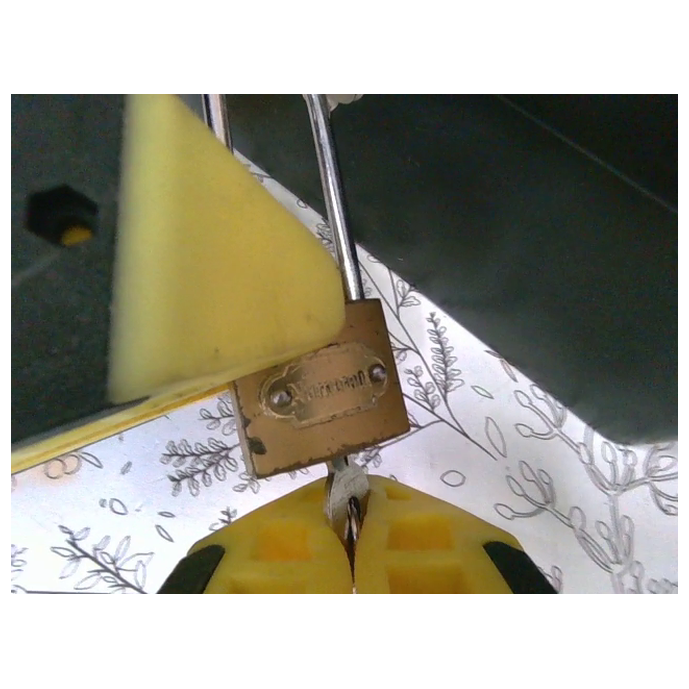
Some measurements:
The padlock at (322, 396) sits 39 mm from the gripper's fingertips.
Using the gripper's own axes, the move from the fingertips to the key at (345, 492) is 2 mm to the left, 13 mm up and 11 mm back.
